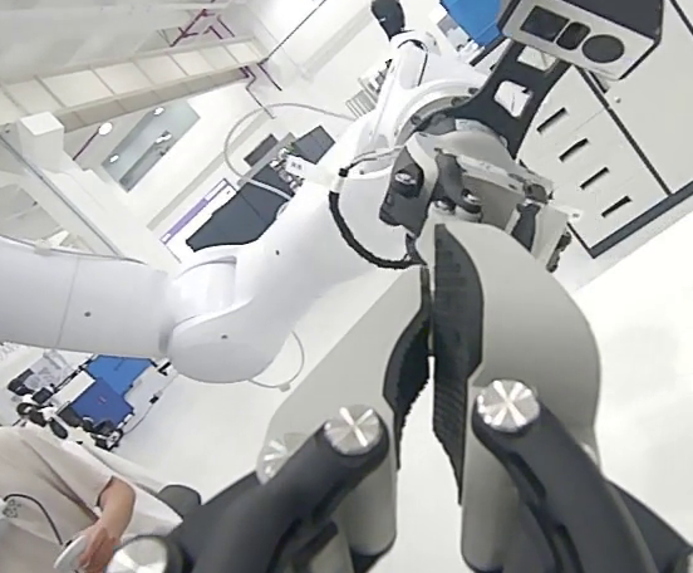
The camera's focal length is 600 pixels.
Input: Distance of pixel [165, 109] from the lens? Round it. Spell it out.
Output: Six hundred sixteen centimetres.
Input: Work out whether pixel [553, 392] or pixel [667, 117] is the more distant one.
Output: Pixel [667, 117].
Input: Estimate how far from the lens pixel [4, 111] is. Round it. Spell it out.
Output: Five hundred twenty-one centimetres.
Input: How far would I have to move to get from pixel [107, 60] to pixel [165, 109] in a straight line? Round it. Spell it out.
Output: Eighty-one centimetres.
